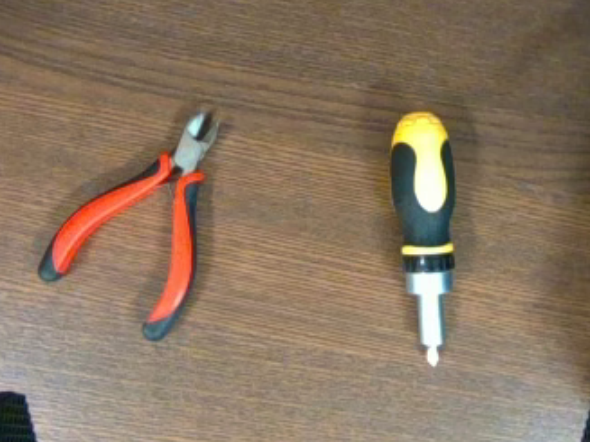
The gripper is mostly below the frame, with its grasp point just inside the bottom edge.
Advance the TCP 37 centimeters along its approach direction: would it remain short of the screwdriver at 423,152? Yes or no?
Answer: No
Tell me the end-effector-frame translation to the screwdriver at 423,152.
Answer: 5.0 centimeters right / 2.0 centimeters down / 18.2 centimeters forward
